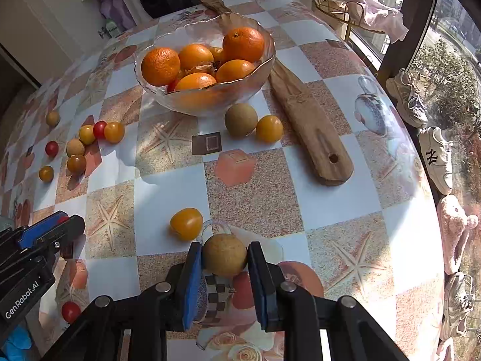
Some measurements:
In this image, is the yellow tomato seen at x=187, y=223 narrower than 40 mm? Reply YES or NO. YES.
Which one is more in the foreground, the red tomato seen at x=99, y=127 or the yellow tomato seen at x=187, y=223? The nearer one is the yellow tomato.
